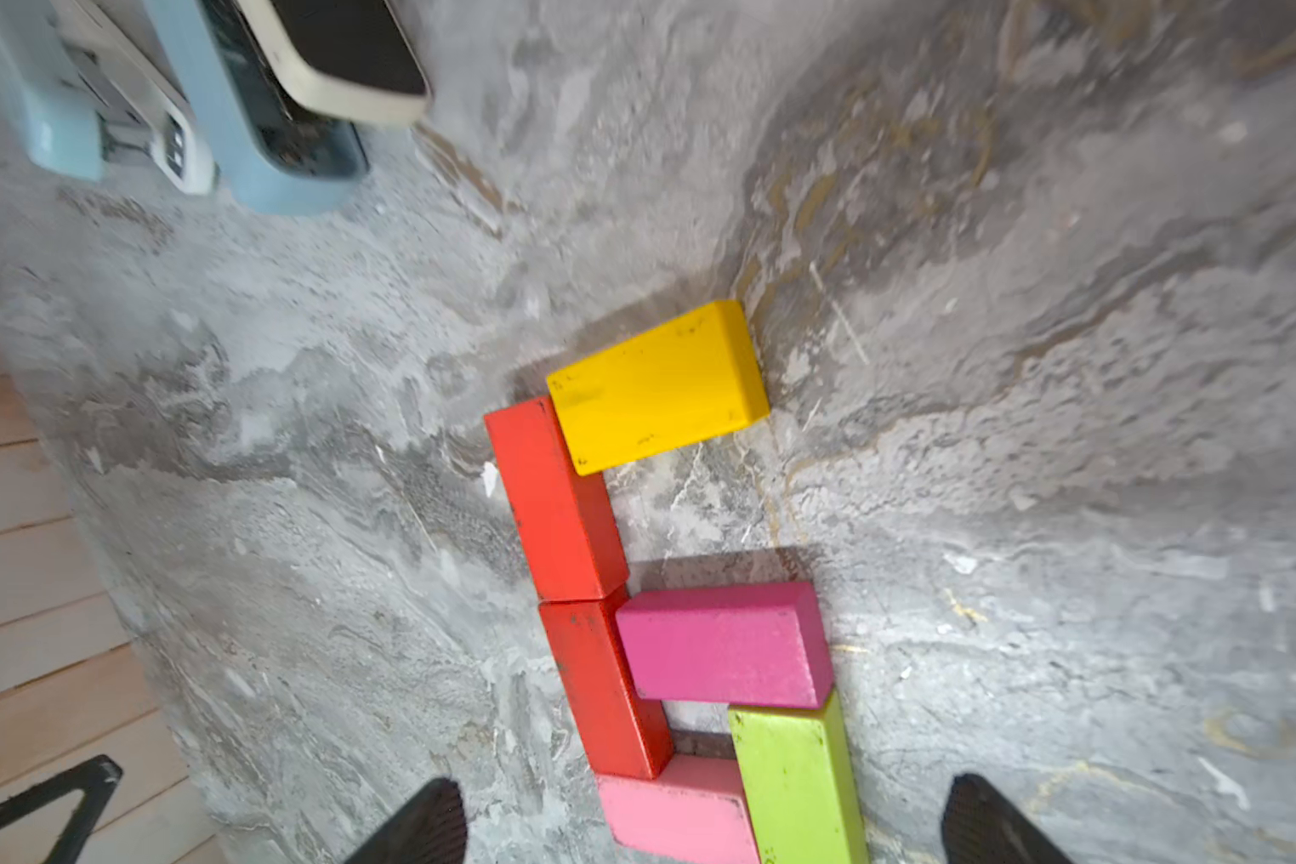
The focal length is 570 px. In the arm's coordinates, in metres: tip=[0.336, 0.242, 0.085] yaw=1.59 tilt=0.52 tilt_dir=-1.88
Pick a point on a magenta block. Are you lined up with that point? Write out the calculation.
Magenta block: pixel (727, 645)
Going straight down, the gripper lands at: (842, 610)
Offset right in the picture ≈ -0.027 m
Offset up in the picture ≈ -0.009 m
Picture right, in the arm's axes = (cos(yaw), sin(yaw)) = (cos(1.59), sin(1.59)) = (-0.019, 1.000)
Picture up, in the arm's axes = (-sin(yaw), cos(yaw)) = (-1.000, -0.019)
Move = offset right · picture right + offset up · picture up = -0.027 · (-0.019, 1.000) + (-0.009) · (-1.000, -0.019) = (0.010, -0.027) m
New position = tip + move = (0.336, 0.242) + (0.010, -0.027) = (0.346, 0.215) m
Distance to move = √(0.010² + (-0.027)²) = 0.029 m
Lined up (within 0.02 m)? 0.029 ≥ 0.02, so no
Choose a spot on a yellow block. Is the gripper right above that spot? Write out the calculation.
Yellow block: pixel (670, 389)
Going straight down, the gripper lands at: (842, 610)
Offset right in the picture ≈ -0.044 m
Offset up in the picture ≈ 0.056 m
Picture right, in the arm's axes = (cos(yaw), sin(yaw)) = (cos(1.59), sin(1.59)) = (-0.019, 1.000)
Picture up, in the arm's axes = (-sin(yaw), cos(yaw)) = (-1.000, -0.019)
Move = offset right · picture right + offset up · picture up = -0.044 · (-0.019, 1.000) + 0.056 · (-1.000, -0.019) = (-0.055, -0.045) m
New position = tip + move = (0.336, 0.242) + (-0.055, -0.045) = (0.281, 0.197) m
Distance to move = √((-0.055)² + (-0.045)²) = 0.071 m
Lined up (within 0.02 m)? 0.071 ≥ 0.02, so no
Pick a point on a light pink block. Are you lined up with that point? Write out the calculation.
Light pink block: pixel (682, 815)
Going straight down, the gripper lands at: (842, 610)
Offset right in the picture ≈ -0.043 m
Offset up in the picture ≈ -0.074 m
Picture right, in the arm's axes = (cos(yaw), sin(yaw)) = (cos(1.59), sin(1.59)) = (-0.019, 1.000)
Picture up, in the arm's axes = (-sin(yaw), cos(yaw)) = (-1.000, -0.019)
Move = offset right · picture right + offset up · picture up = -0.043 · (-0.019, 1.000) + (-0.074) · (-1.000, -0.019) = (0.075, -0.042) m
New position = tip + move = (0.336, 0.242) + (0.075, -0.042) = (0.411, 0.200) m
Distance to move = √(0.075² + (-0.042)²) = 0.086 m
Lined up (within 0.02 m)? 0.086 ≥ 0.02, so no
